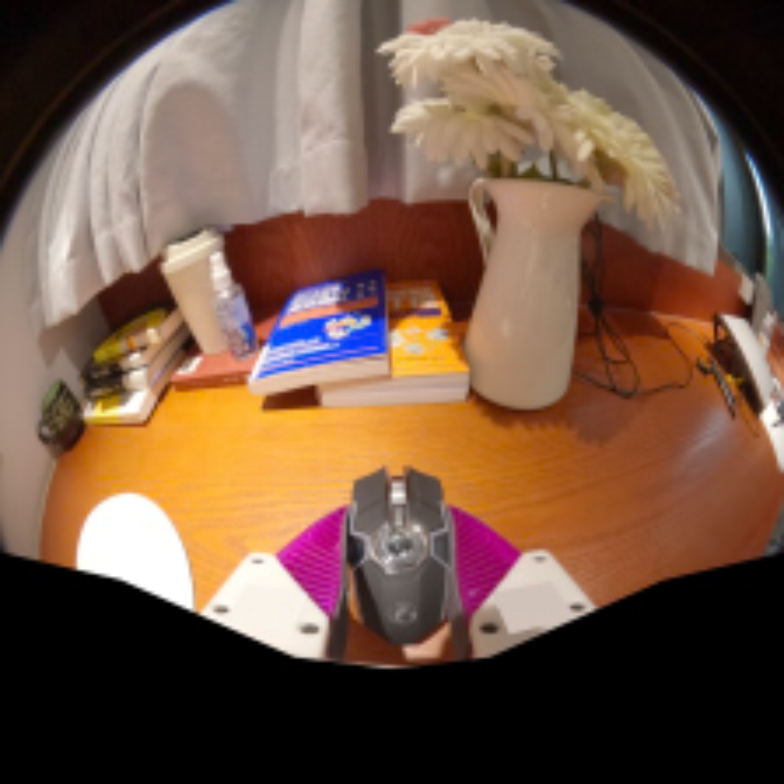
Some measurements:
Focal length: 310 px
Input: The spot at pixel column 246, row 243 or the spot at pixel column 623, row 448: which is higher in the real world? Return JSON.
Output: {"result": "spot at pixel column 246, row 243"}
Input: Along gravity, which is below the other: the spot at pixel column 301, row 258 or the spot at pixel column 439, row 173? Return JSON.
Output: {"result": "spot at pixel column 301, row 258"}
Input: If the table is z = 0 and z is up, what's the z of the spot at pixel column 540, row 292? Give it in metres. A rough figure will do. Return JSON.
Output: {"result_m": 0.12}
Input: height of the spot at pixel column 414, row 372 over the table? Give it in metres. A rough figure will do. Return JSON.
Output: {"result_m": 0.04}
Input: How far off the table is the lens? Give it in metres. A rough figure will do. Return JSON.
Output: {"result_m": 0.23}
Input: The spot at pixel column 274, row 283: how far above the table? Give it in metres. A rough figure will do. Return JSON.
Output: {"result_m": 0.07}
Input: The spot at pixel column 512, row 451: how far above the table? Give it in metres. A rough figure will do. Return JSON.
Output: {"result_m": 0.00}
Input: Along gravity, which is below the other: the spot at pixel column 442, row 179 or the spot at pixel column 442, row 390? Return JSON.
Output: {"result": "spot at pixel column 442, row 390"}
